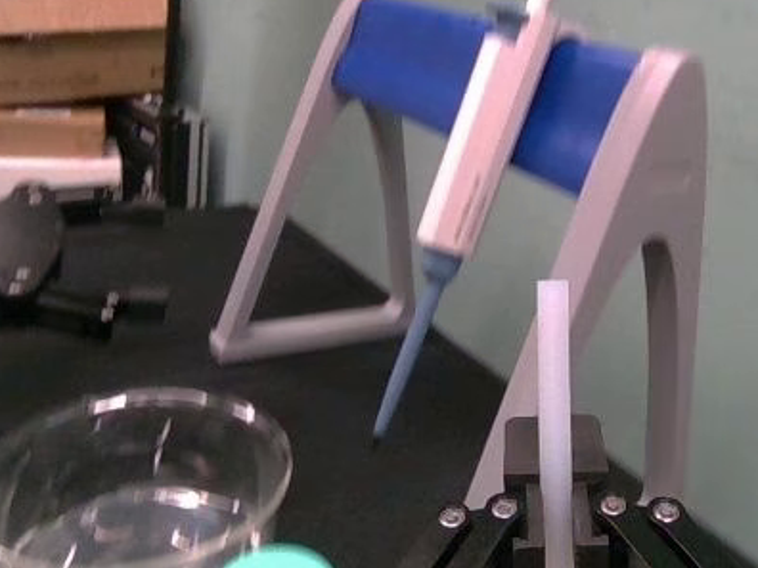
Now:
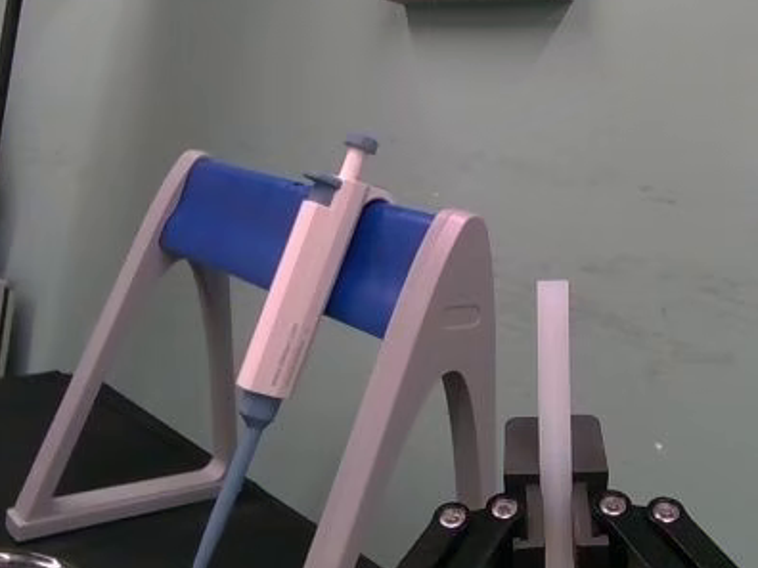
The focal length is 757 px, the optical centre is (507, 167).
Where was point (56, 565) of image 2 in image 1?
[251, 411]
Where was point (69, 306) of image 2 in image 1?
[256, 141]
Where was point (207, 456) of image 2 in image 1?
[386, 294]
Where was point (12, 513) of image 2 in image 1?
[214, 336]
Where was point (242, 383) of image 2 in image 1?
[423, 234]
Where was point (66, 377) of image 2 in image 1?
[252, 213]
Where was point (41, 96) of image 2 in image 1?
out of view
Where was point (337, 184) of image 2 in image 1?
[524, 18]
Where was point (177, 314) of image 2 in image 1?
[351, 152]
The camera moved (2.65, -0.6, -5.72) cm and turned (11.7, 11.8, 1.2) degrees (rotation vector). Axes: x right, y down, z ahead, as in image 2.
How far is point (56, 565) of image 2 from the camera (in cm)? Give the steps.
Same point in image 1: (251, 411)
Lens distortion: small
With the camera's turn undone = (251, 411) rotated by (-11.7, -11.8, -1.2) degrees = (31, 643)
Parallax in y = 643 − 565 = 78 px
Pixels from centre = 643 − 167 = 476 px
Depth = (focal length × move down − pixels from centre × move ahead) / parallax = (757 × (-0.6) − 476 × (-5.72)) / 78 = (-454.2 − (-2722.72)) / 78 = 2268.52 / 78 = 29.1 cm
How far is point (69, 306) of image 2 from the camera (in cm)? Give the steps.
Same point in image 1: (256, 141)
Lens distortion: small
With the camera's turn undone = (256, 141) rotated by (-11.7, -11.8, -1.2) degrees = (62, 310)
Parallax in x = 62 − 69 = -7 px, too small to triangulate
Depth ≈ 146.9 cm
